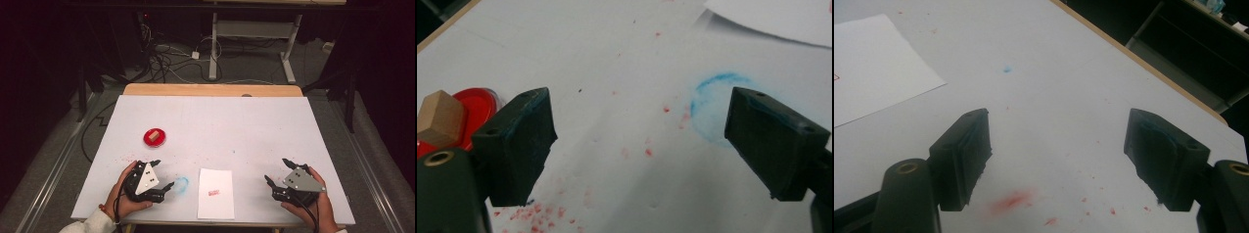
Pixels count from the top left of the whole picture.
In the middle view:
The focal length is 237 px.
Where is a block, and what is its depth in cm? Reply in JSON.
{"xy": [440, 119], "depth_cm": 15.9}
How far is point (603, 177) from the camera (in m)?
0.134
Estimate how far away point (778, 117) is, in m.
0.076
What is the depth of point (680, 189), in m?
0.117
